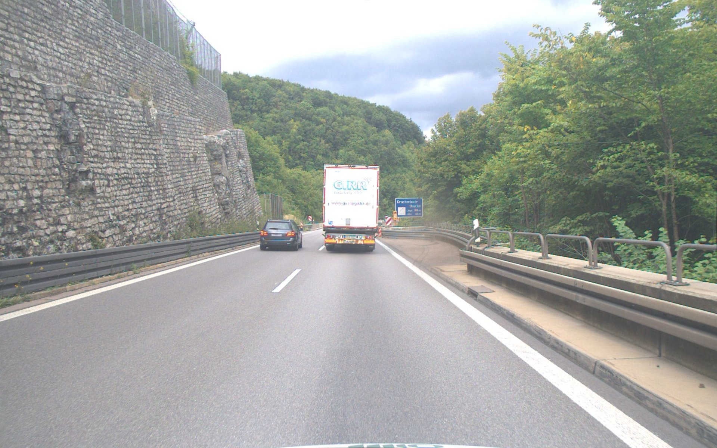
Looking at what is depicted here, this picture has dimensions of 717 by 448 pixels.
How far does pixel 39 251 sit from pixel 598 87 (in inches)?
573

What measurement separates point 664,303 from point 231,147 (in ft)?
130

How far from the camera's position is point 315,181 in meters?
26.9

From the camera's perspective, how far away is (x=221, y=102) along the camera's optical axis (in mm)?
47929

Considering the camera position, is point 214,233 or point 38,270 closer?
point 38,270

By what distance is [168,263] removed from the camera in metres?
19.7

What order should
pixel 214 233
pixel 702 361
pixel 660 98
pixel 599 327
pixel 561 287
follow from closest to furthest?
pixel 702 361 → pixel 599 327 → pixel 561 287 → pixel 660 98 → pixel 214 233

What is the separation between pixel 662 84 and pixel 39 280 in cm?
1636

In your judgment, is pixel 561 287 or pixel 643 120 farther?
pixel 643 120

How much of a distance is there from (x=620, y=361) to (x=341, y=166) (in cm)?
2155

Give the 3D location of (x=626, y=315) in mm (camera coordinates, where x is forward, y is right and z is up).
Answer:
(6816, 2964, -1026)

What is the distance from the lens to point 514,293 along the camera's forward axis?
37.1 ft

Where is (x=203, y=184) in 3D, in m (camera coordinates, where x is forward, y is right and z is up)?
(31.08, -8.27, 1.77)

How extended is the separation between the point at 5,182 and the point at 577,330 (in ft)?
36.4

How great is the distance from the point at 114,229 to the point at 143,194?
11.2 ft

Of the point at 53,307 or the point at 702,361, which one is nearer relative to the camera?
the point at 702,361

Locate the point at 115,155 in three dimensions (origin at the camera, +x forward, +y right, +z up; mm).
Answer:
(18491, -7632, 1888)

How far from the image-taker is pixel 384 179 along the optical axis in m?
27.0

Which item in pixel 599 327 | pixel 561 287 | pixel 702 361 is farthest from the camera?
pixel 561 287

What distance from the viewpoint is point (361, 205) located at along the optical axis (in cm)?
2718

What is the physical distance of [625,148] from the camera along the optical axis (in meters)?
15.2

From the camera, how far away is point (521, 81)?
2305cm

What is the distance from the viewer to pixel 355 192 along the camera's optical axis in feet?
88.4
